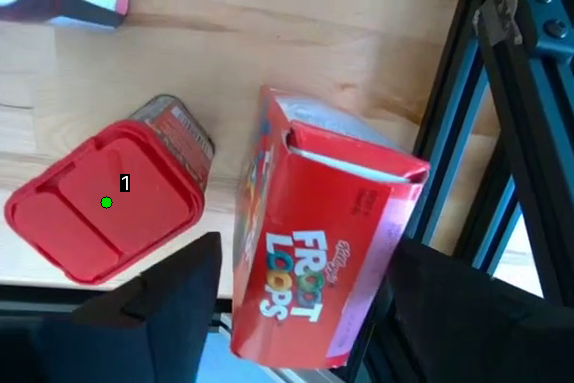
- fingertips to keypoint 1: 7 cm left, 1 cm up and 2 cm forward.
